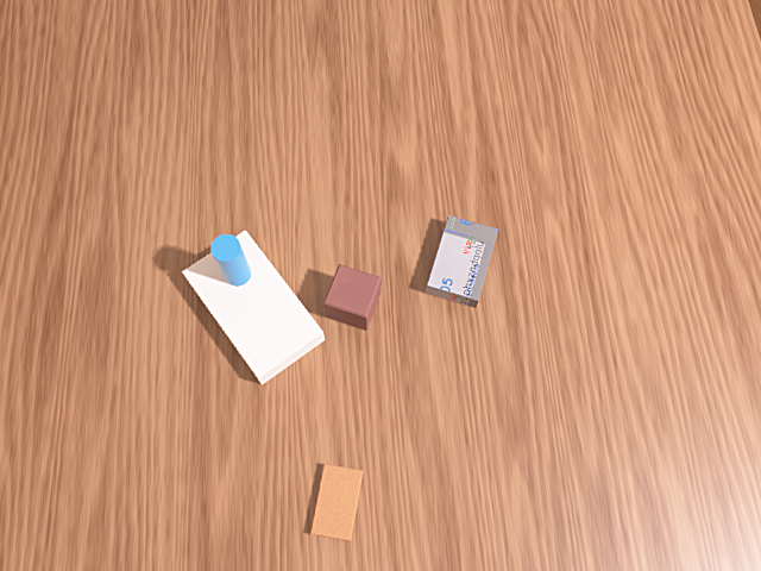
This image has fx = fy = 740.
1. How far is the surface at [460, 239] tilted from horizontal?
0°
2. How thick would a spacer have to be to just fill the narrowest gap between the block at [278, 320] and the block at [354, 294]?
0.012 m
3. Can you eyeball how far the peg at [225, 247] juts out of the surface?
0.052 m
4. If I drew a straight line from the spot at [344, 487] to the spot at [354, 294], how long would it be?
0.146 m
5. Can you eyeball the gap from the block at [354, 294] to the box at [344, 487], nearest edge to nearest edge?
0.110 m
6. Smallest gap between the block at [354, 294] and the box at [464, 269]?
0.036 m
